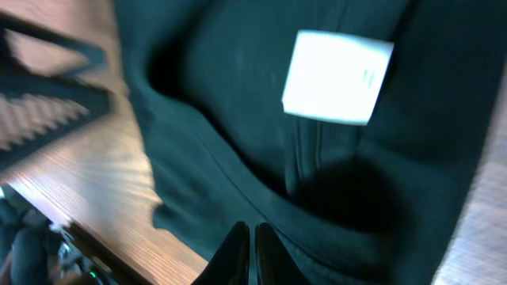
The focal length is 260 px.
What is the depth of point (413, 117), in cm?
12.1
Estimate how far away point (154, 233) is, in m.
0.304
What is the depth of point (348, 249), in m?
0.159
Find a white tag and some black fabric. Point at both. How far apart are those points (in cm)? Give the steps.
White tag: at (341, 60), depth ≈ 13.0 cm
Black fabric: at (356, 189), depth ≈ 14.7 cm
Offset across the image ≈ 7.0 cm
Depth offset = 14.7 − 13.0 = 1.7 cm
Total distance = √(offset across the image² + depth offset²) = √(7.0² + 1.7²) = 7.2 cm
